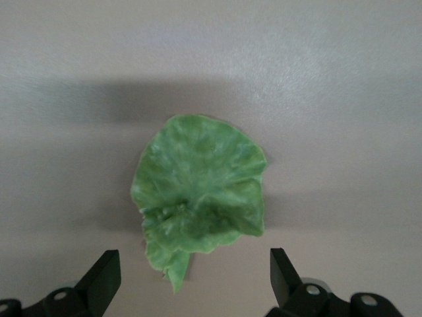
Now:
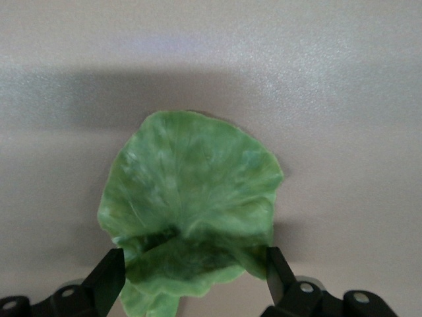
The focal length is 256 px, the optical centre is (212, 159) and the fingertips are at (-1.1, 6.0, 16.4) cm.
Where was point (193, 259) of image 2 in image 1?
[202, 224]
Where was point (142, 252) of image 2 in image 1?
[162, 220]
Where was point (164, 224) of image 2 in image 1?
[179, 198]
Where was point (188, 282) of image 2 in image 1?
[198, 242]
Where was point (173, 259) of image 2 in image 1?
[187, 224]
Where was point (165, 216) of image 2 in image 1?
[180, 192]
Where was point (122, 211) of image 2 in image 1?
[149, 187]
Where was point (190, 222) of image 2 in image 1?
[199, 196]
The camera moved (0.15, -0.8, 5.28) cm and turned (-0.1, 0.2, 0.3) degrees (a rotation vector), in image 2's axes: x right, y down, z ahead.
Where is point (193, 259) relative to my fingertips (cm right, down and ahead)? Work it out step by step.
Same point in image 1: (202, 224)
Lens distortion: small
Corrected for the turn = (202, 224) rotated by (0.1, -0.2, -0.3) degrees = (201, 224)
Shift in y = 224 − 259 = -35 px
Pixels from centre = 224 − 159 = 65 px
Depth = (focal length × move down − pixels from centre × move ahead) ÷ shift = (256 × (-0.8) − 65 × 5.28) ÷ (-35) = (-204.8 − 343.2) ÷ (-35) = -548 ÷ (-35) = 15.7 cm
Right of the camera = (x − centre x) × depth ÷ focal length = (193 − 212) × 15.7 ÷ 256 = -1.2 cm
Down from the camera = (y − centre y) × depth ÷ focal length = (259 − 159) × 15.7 ÷ 256 = 6.1 cm
Offset = (right, down, depth) − fingertips = (-1.2, 6.1, 15.7) − (-1.1, 6.0, 16.4) = (-0.1, 0.1, -0.7) cm
Would the fingertips close on that exact spot? yes
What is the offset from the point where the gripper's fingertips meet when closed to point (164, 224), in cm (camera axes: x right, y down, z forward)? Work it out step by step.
Same point in image 1: (179, 198)
Lens distortion: small
Corrected for the turn = (179, 198) rotated by (0.1, -0.2, -0.3) degrees = (178, 198)
Shift in y = 198 − 224 = -26 px
Pixels from centre = 198 − 159 = 39 px
Depth = (focal length × move down − pixels from centre × move ahead) ÷ shift = (256 × (-0.8) − 39 × 5.28) ÷ (-26) = (-204.8 − 205.92) ÷ (-26) = -410.72 ÷ (-26) = 15.8 cm
Right of the camera = (x − centre x) × depth ÷ focal length = (164 − 212) × 15.8 ÷ 256 = -3.0 cm
Down from the camera = (y − centre y) × depth ÷ focal length = (224 − 159) × 15.8 ÷ 256 = 4.0 cm
Offset = (right, down, depth) − fingertips = (-3.0, 4.0, 15.8) − (-1.1, 6.0, 16.4) = (-1.9, -2.0, -0.6) cm
Would the fingertips close on that exact spot? no
